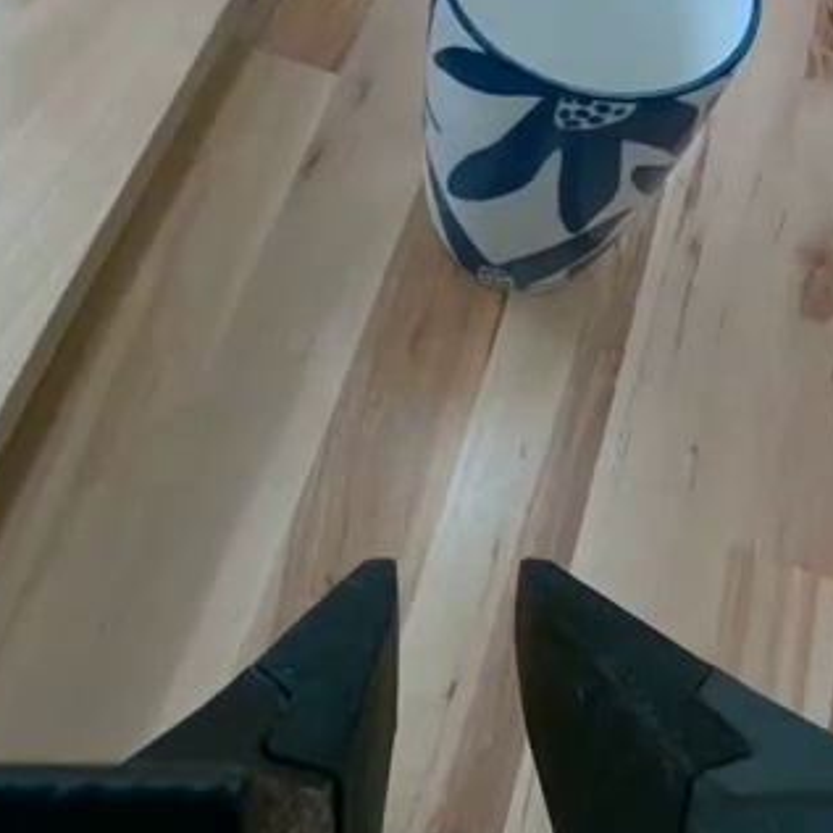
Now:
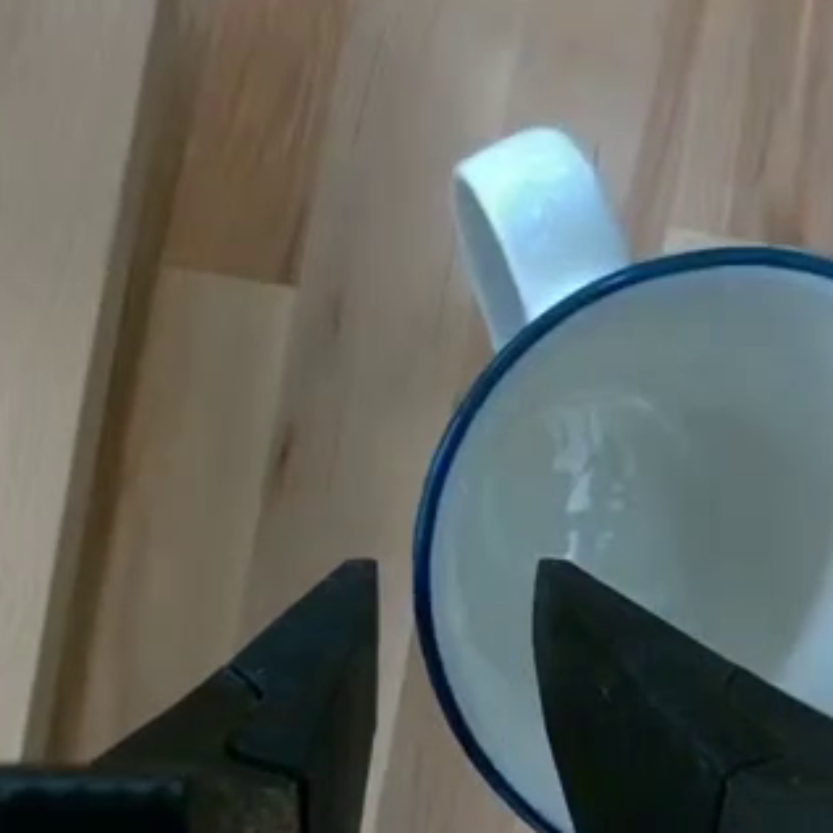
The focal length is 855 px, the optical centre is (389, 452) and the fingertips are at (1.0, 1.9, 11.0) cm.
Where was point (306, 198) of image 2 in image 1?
[356, 31]
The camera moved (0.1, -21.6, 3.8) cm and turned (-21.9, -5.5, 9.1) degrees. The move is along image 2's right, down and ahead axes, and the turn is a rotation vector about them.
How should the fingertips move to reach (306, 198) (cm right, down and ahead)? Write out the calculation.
In image 1: (356, 31)
Lens distortion: small
With the camera's turn undone = (356, 31) rotated by (21.9, 5.5, -9.1) degrees = (321, -488)
Parallax in y = -488 − 198 = -686 px
Pixels from centre = -488 − 452 = -940 px
Depth = (focal length × move down − pixels from centre × move ahead) / parallax = (855 × (-21.6) − (-940) × 3.8) / (-686) = (-18468 − (-3572)) / (-686) = -14896 / (-686) = 21.7 cm
Right of the camera = (x − centre x) × depth / focal length = (306 − 389) × 21.7 / 855 = -2.1 cm
Down from the camera = (y − centre y) × depth / focal length = (198 − 452) × 21.7 / 855 = -6.4 cm
From the fingertips = (right, down, depth) − fingertips = (-2.1, -6.4, 21.7) − (1.0, 1.9, 11.0) = (-3.1, -8.3, 10.7) cm
Would closing now pinch that exact spot? no
